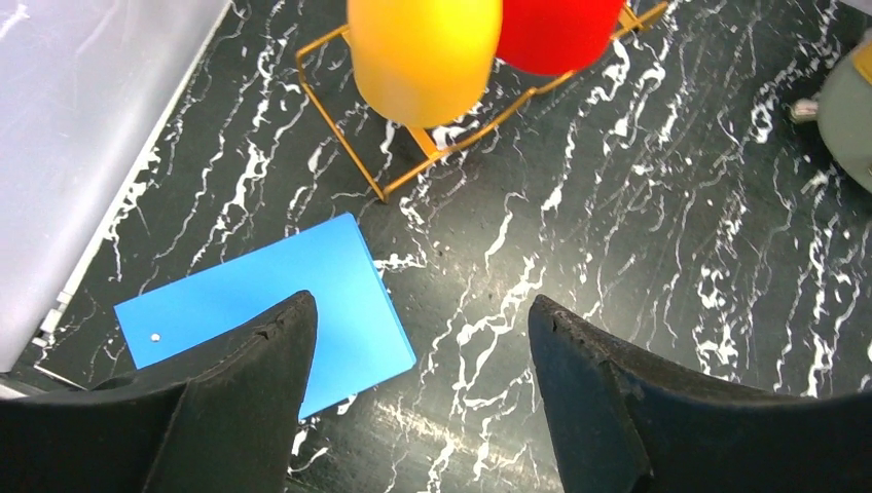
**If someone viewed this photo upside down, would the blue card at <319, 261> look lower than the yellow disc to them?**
No

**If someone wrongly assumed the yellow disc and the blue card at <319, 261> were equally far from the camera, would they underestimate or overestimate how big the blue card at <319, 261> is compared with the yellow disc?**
Underestimate

